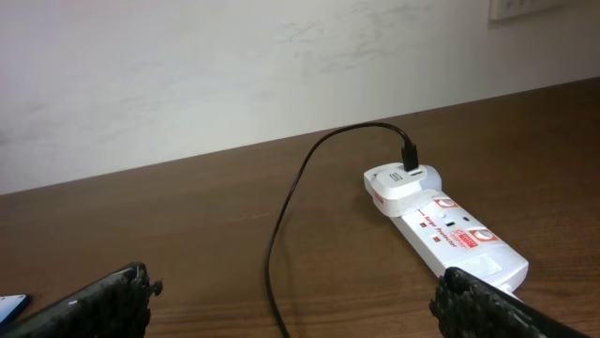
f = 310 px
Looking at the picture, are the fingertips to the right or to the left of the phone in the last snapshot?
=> right
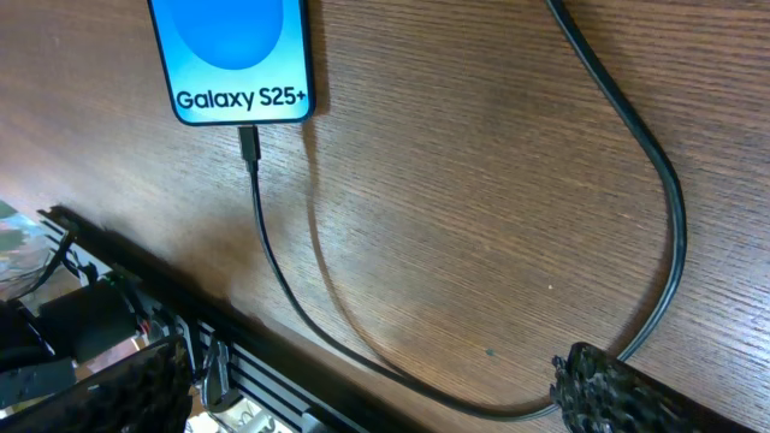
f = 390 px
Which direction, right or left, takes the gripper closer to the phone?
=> left
